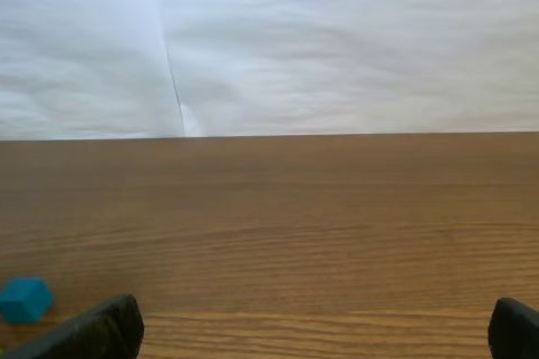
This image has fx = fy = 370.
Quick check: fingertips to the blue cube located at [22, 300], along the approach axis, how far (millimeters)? 148
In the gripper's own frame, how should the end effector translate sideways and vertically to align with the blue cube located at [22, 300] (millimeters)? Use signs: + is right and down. [-243, 138]
